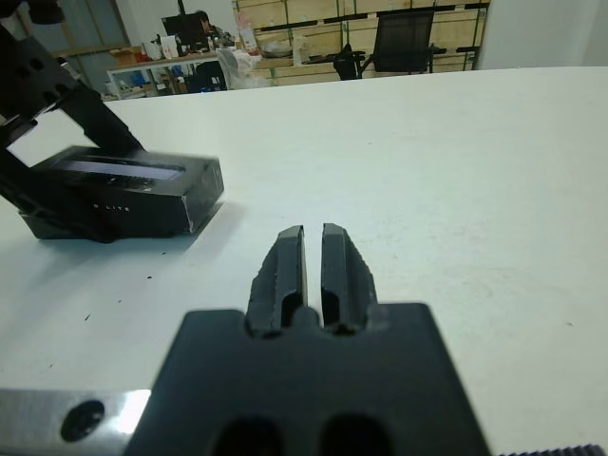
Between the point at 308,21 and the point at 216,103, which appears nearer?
the point at 216,103

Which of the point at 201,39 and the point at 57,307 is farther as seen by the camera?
the point at 201,39

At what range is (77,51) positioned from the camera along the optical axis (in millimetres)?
3777

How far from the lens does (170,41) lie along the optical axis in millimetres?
3258

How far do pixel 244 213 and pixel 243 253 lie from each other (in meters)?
0.047

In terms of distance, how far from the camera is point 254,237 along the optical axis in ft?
0.559

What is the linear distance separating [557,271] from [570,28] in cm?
278.1

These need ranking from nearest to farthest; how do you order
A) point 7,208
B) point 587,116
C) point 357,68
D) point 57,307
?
1. point 57,307
2. point 7,208
3. point 587,116
4. point 357,68

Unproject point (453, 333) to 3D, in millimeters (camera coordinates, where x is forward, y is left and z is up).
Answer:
(107, -53, -34)

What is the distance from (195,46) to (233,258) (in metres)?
4.606

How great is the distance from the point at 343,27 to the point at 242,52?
0.925 metres

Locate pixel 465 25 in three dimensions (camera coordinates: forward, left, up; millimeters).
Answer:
(2133, -1161, 1682)

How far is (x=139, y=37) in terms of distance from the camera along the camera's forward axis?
398.2 centimetres

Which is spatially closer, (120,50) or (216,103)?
(216,103)

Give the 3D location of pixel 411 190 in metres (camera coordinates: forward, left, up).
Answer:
(0.199, -0.069, 0.038)

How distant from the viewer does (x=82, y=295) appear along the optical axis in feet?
0.468

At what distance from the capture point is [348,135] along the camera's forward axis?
1.028 feet

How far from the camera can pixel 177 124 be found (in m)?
0.437

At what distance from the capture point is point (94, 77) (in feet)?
13.022

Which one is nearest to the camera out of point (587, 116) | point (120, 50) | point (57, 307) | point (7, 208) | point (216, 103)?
point (57, 307)

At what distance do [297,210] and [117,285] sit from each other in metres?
0.112

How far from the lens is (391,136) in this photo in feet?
0.970

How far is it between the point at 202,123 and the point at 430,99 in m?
0.338
